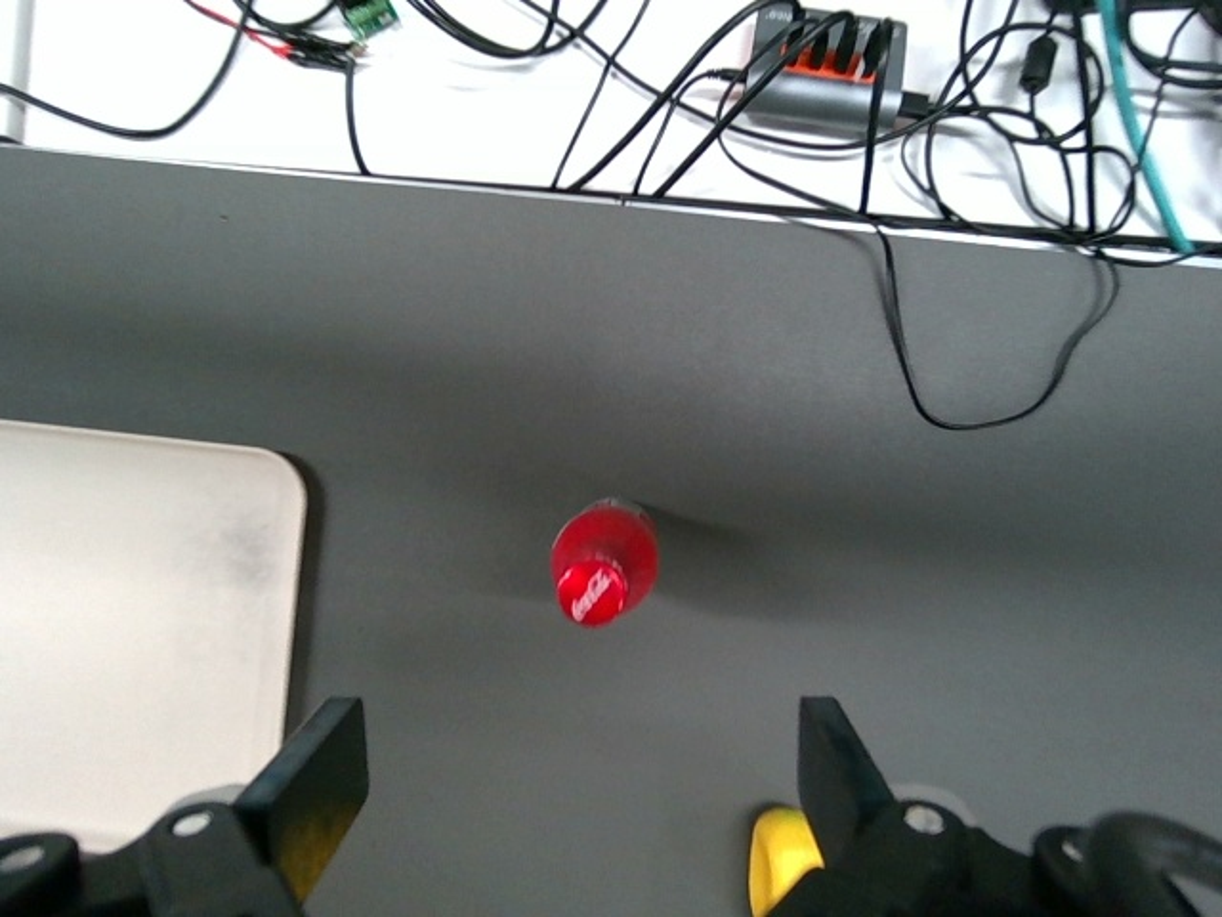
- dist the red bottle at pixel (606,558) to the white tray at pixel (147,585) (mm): 353
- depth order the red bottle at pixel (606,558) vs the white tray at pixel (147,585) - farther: white tray
